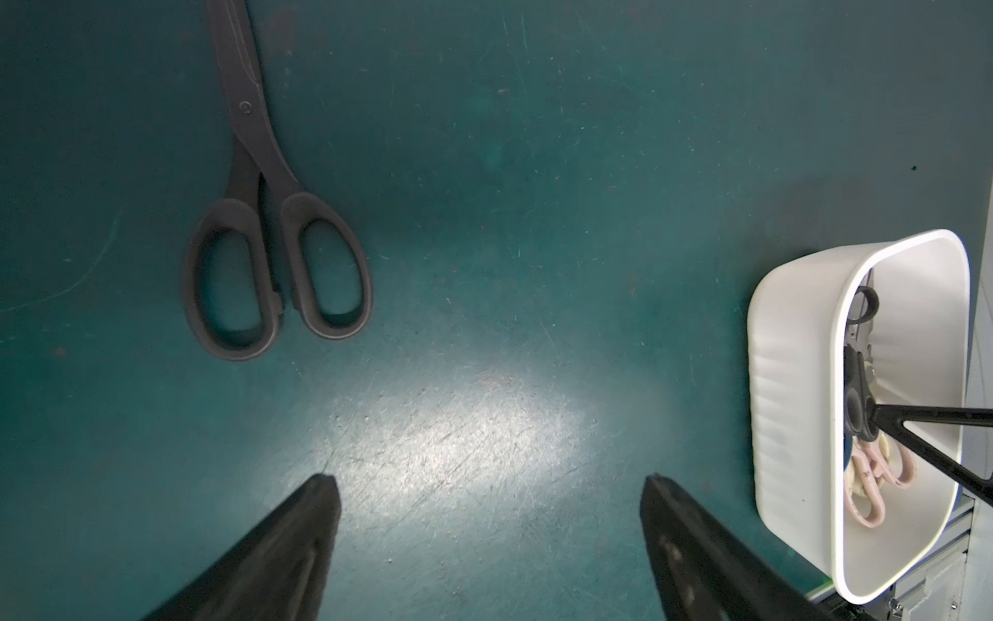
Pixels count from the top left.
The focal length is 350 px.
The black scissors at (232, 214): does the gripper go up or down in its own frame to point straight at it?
Up

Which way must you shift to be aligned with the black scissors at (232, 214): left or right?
Left

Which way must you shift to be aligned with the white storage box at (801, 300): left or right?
Right

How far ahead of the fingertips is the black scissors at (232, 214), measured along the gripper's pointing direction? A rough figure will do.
3 in

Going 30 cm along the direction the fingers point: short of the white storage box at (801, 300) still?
Nope

